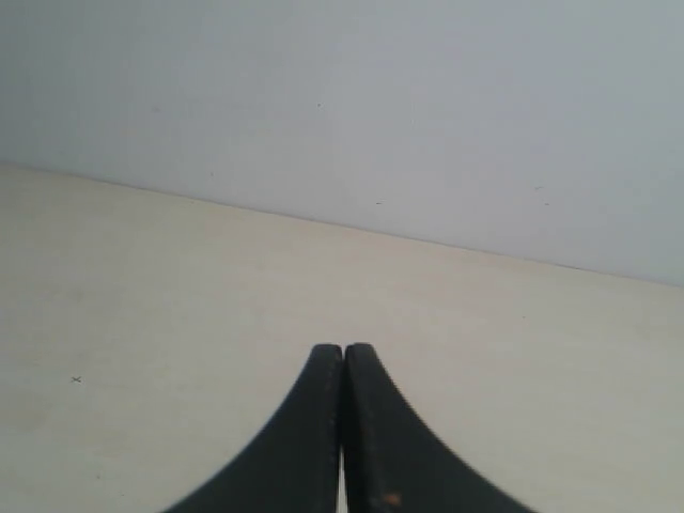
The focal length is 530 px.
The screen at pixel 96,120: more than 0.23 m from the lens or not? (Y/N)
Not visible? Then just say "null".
null
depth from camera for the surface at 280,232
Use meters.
0.700 m
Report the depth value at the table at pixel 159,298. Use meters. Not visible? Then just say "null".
0.543 m
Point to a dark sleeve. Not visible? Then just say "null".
null
